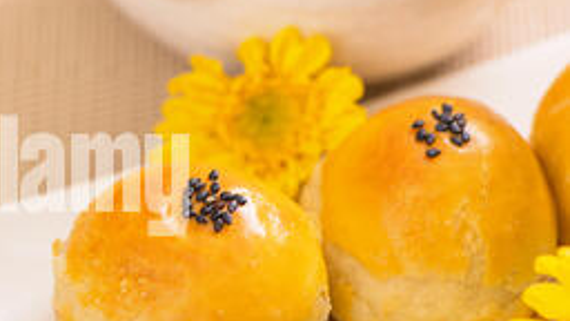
the golden baked pastry at x=190, y=306 z-depth - 37.8 cm
sensor-to-spot at pixel x=372, y=195 distance - 39.3 cm
the yellow chrysanthemum flower at x=266, y=110 / the golden baked pastry at x=190, y=306 distance - 7.1 cm
real distance the spot at pixel x=310, y=43 to the black sesame seed topping at x=210, y=203 - 5.7 cm
dist the spot at pixel x=401, y=239 to the spot at pixel x=252, y=159 - 5.1 cm
